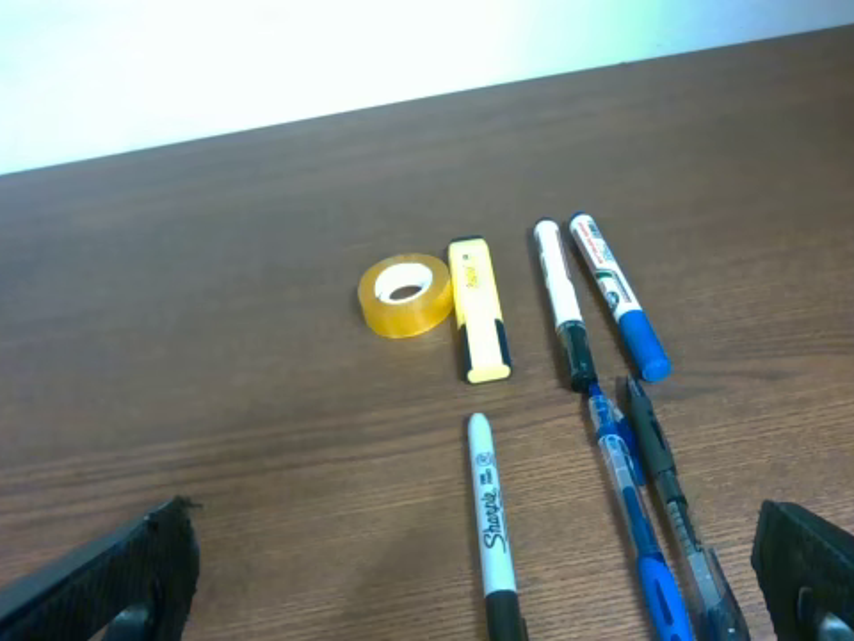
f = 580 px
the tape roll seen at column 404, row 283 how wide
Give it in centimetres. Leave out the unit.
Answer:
5.3
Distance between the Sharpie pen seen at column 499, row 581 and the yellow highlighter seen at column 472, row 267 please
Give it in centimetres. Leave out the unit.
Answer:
18.6
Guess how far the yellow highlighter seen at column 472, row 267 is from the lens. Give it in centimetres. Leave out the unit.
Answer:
35.0
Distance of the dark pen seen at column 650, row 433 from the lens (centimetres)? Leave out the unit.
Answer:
25.8
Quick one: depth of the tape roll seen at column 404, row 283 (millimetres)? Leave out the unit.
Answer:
349
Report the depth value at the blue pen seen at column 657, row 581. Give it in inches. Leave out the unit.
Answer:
8.3
